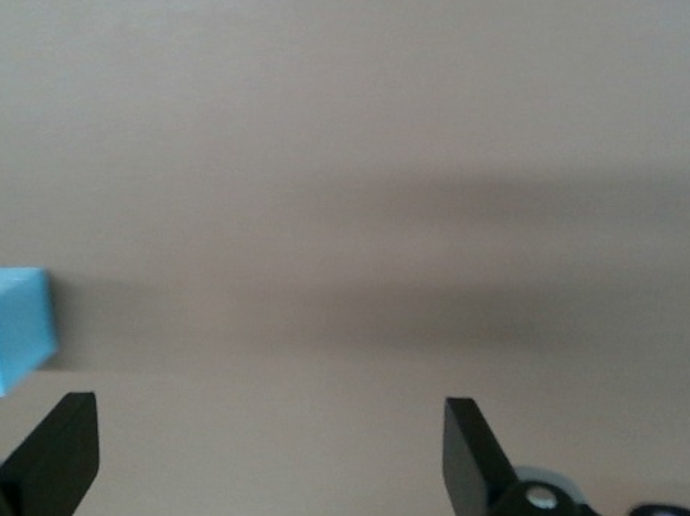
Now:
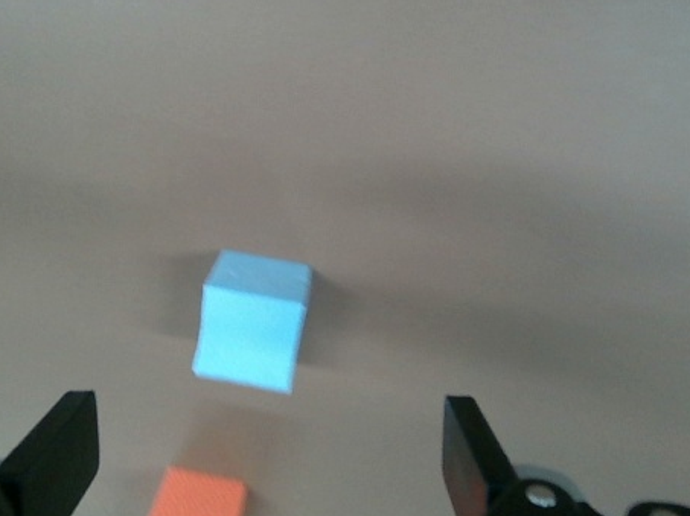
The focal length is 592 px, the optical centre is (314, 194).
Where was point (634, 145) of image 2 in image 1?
out of view
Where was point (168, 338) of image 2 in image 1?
[593, 420]
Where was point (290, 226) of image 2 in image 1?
out of view
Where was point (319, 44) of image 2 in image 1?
out of view
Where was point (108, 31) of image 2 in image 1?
[500, 111]
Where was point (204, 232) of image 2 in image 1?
[623, 297]
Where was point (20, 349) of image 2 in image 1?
[431, 464]
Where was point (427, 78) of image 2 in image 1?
out of view
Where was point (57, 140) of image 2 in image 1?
[455, 235]
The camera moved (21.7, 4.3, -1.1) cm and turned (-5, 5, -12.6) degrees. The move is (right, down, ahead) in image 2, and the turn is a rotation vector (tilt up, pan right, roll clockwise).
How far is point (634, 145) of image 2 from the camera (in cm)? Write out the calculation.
In image 1: out of view, so can't triangulate
Depth by eye ~ 37.1 cm
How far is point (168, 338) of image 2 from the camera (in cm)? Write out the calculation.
In image 1: (593, 420)
Lens distortion: small
Without the rotation = (593, 420) rotated by (5, -5, 12.6) degrees = (479, 403)
Shift in x = 479 - 168 = 311 px
Pixels from centre = 479 - 314 = 165 px
Depth = (focal length * move right - pixels from centre * move ahead) / shift = (592 * 21.7 - 165 * (-1.1)) / 311 = (12846.4 - (-181.5)) / 311 = 13027.9 / 311 = 41.9 cm
